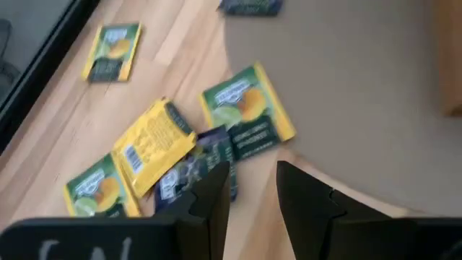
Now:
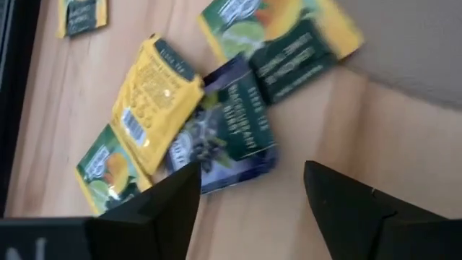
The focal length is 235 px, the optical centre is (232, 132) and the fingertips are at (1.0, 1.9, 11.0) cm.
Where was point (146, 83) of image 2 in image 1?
[152, 129]
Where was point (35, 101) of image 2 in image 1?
[37, 122]
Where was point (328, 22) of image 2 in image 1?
[278, 118]
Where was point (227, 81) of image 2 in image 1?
[212, 140]
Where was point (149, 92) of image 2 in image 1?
[153, 136]
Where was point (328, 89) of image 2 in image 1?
[274, 157]
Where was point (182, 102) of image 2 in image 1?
[177, 148]
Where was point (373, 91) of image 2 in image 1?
[299, 161]
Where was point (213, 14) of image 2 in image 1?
[210, 95]
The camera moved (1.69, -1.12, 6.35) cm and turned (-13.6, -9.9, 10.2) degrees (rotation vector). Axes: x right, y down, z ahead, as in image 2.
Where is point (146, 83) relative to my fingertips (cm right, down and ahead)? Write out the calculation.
Same point in image 1: (152, 129)
Lens distortion: small
Corrected for the turn = (152, 129) rotated by (13.6, 9.9, -10.2) degrees = (190, 84)
Disparity in x = 190 − 146 = 44 px
Pixels from centre = 190 − 232 = -42 px
Depth = (focal length × move right − pixels from centre × move ahead) / disparity = (235 × 1.69 − (-42) × 6.35) / 44 = (397.15 − (-266.7)) / 44 = 663.85 / 44 = 15.1 cm
Right of the camera = (x − centre x) × depth / focal length = (146 − 232) × 15.1 / 235 = -5.5 cm
Down from the camera = (y − centre y) × depth / focal length = (83 − 132) × 15.1 / 235 = -3.1 cm
Offset = (right, down, depth) − fingertips = (-5.5, -3.1, 15.1) − (1.0, 1.9, 11.0) = (-6.5, -5.0, 4.1) cm
Is that point where the fingertips would close? no
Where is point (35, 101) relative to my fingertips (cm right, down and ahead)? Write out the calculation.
Same point in image 1: (37, 122)
Lens distortion: small
Corrected for the turn = (37, 122) rotated by (13.6, 9.9, -10.2) degrees = (91, 98)
Disparity in x = 91 − 35 = 56 px
Pixels from centre = 91 − 232 = -141 px
Depth = (focal length × move right − pixels from centre × move ahead) / disparity = (235 × 1.69 − (-141) × 6.35) / 56 = (397.15 − (-895.35)) / 56 = 1292.5 / 56 = 23.1 cm
Right of the camera ≈ -19.7 cm
Down from the camera ≈ -3.0 cm
Offset = (right, down, depth) − fingertips = (-19.7, -3.0, 23.1) − (1.0, 1.9, 11.0) = (-20.7, -4.9, 12.1) cm
Is that point where the fingertips would close? no
